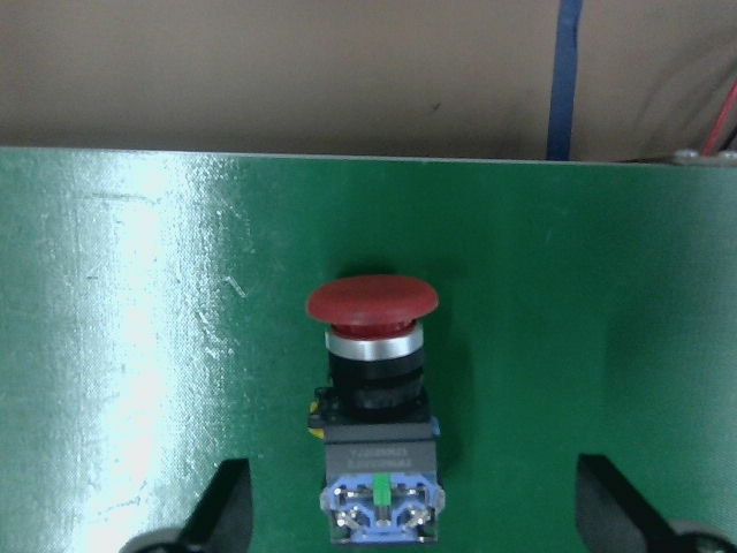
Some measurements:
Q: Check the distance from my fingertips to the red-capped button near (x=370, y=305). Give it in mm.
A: ~52 mm.
